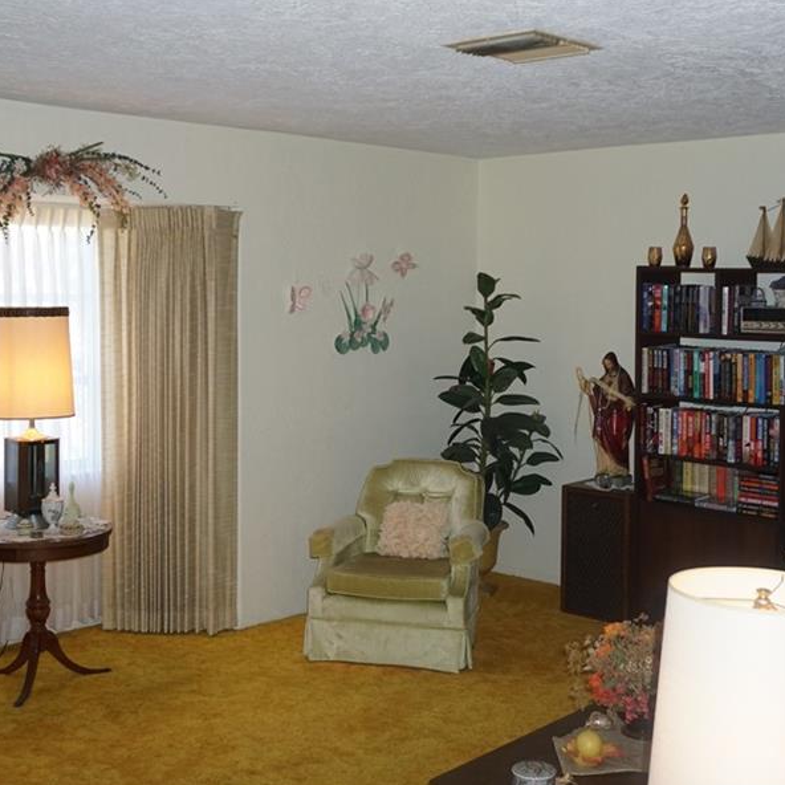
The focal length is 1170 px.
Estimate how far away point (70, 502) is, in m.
4.86
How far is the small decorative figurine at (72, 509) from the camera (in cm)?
490.5
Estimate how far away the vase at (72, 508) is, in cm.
490.5
